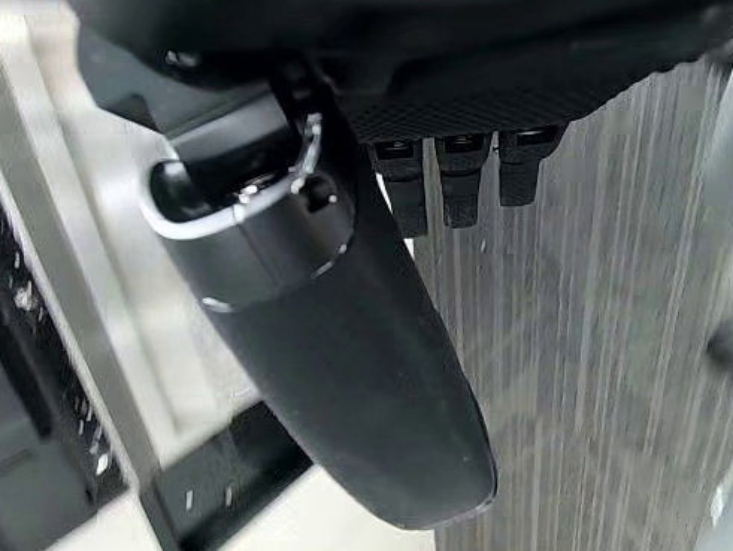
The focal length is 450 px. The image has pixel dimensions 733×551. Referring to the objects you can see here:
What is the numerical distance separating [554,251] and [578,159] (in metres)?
0.151

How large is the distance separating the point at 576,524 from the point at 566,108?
3.359 feet

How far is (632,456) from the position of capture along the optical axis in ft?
2.438

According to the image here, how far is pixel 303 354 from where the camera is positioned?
7.4 centimetres

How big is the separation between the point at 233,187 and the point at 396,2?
0.032 m

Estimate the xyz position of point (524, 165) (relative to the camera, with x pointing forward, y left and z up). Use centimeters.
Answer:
(14.1, -5.0, 3.5)

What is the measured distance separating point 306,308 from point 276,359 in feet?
0.039

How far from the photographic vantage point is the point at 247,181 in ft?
0.216

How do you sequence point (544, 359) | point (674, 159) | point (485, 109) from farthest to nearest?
point (544, 359)
point (674, 159)
point (485, 109)

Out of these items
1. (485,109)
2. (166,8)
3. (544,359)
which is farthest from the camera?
(544,359)

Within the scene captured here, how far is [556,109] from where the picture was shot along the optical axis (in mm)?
76

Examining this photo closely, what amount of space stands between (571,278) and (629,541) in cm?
51.9

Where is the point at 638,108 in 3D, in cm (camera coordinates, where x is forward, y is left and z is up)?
(58.8, -36.2, 22.3)

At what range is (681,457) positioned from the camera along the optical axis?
0.685 metres

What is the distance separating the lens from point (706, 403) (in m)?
0.635

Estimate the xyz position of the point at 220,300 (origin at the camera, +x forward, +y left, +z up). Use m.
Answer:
(0.071, 0.023, -0.004)

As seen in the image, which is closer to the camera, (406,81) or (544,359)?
(406,81)

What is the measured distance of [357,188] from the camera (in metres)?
0.069

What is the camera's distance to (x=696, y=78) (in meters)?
0.536

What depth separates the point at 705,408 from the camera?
0.639 metres

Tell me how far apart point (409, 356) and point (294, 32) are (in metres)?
0.052

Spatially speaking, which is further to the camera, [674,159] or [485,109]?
[674,159]
